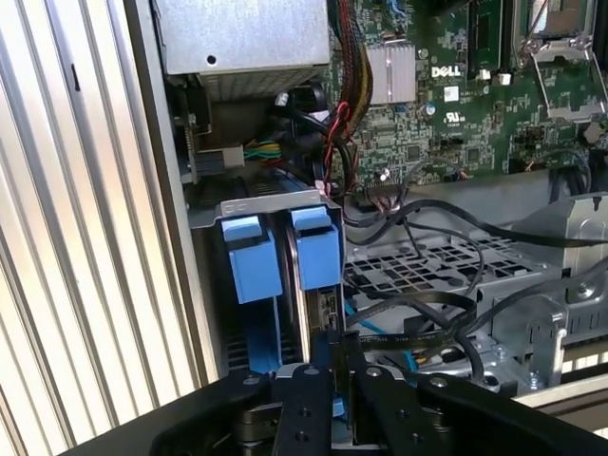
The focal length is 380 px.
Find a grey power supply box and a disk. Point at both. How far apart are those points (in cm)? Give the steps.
Grey power supply box: at (242, 39), depth ~ 13.8 cm
Disk: at (319, 253), depth ~ 17.6 cm
Difference across the image ~ 8.6 cm
Depth difference = 17.6 - 13.8 = 3.8 cm
Straight-line distance = sqrt(difference across the image**2 + depth difference**2) = sqrt(8.6**2 + 3.8**2) = 9.4 cm
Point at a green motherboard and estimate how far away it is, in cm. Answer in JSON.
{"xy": [456, 105], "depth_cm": 31.5}
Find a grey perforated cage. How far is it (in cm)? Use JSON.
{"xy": [418, 272], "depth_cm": 30.1}
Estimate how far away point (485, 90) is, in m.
0.312
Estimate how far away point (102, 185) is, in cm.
29.8
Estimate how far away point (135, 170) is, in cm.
30.2
